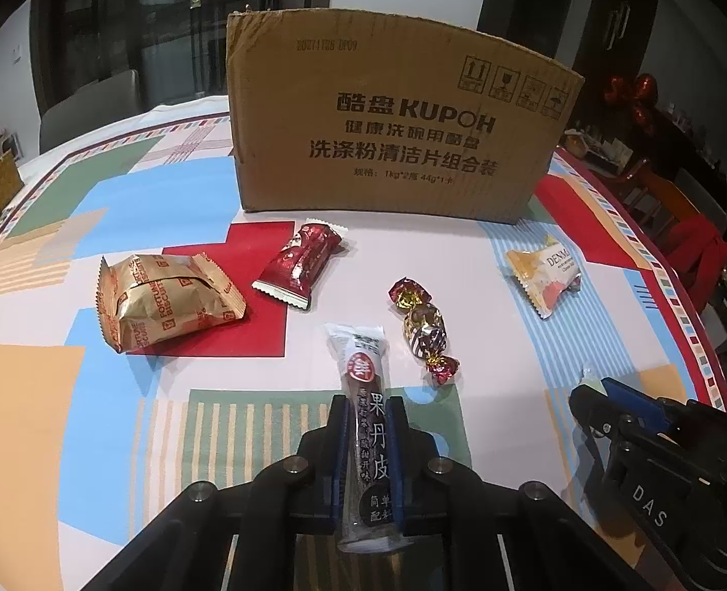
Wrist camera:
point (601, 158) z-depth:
165.1 cm
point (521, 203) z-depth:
23.2 cm
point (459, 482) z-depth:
6.3 cm
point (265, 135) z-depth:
17.5 cm
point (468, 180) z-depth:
21.4 cm
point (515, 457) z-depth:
12.6 cm
